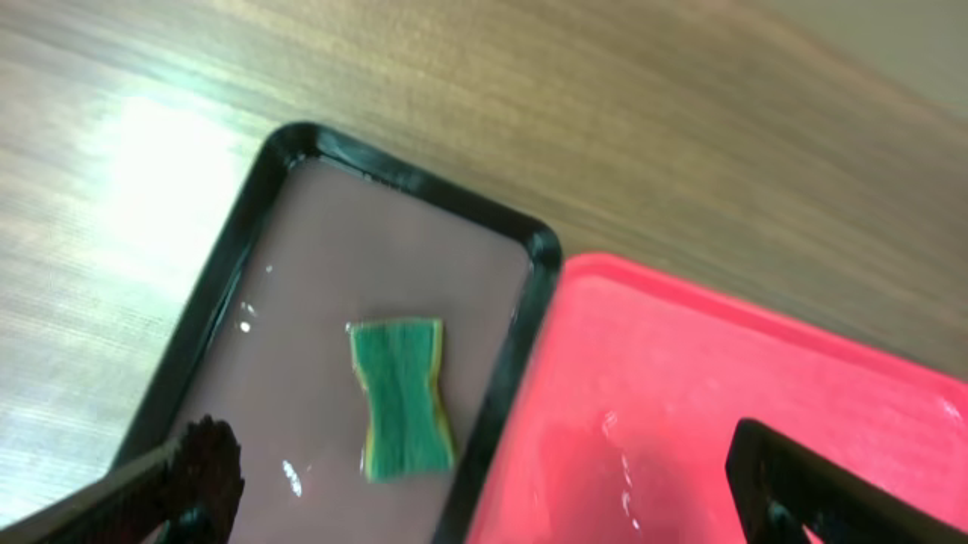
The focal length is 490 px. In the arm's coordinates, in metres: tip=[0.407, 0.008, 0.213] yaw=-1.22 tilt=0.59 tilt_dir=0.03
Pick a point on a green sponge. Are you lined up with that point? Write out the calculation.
Green sponge: at (403, 396)
Spot straight below the gripper: (414, 364)
Offset right in the image: about -0.006 m
Offset up in the image: about -0.019 m
Image right, in the arm's axes = (cos(yaw), sin(yaw)) = (cos(-1.22), sin(-1.22)) = (0.344, -0.939)
Image up, in the arm's axes = (-sin(yaw), cos(yaw)) = (0.939, 0.344)
Move = offset right * image right + offset up * image up = -0.006 * (0.344, -0.939) + (-0.019) * (0.939, 0.344) = (-0.020, -0.001) m
Goal = tip + move = (0.407, 0.008) + (-0.020, -0.001) = (0.387, 0.007) m
Length of the move = sqrt((-0.020)^2 + (-0.001)^2) = 0.02002 m
Lined up (within 0.02 m)? 0.02002 >= 0.02, so no
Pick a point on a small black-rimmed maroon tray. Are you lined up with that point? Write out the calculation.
Small black-rimmed maroon tray: at (303, 241)
Spot straight below the gripper: (414, 364)
Offset right in the image: about -0.069 m
Offset up in the image: about 0.074 m
Image right, in the arm's axes = (cos(yaw), sin(yaw)) = (cos(-1.22), sin(-1.22)) = (0.344, -0.939)
Image up, in the arm's axes = (-sin(yaw), cos(yaw)) = (0.939, 0.344)
Move = offset right * image right + offset up * image up = -0.069 * (0.344, -0.939) + 0.074 * (0.939, 0.344) = (0.046, 0.090) m
Goal = tip + move = (0.407, 0.008) + (0.046, 0.090) = (0.453, 0.098) m
Length of the move = sqrt(0.046^2 + 0.090^2) = 0.101 m
Lined up (within 0.02 m)? 0.101 >= 0.02, so no
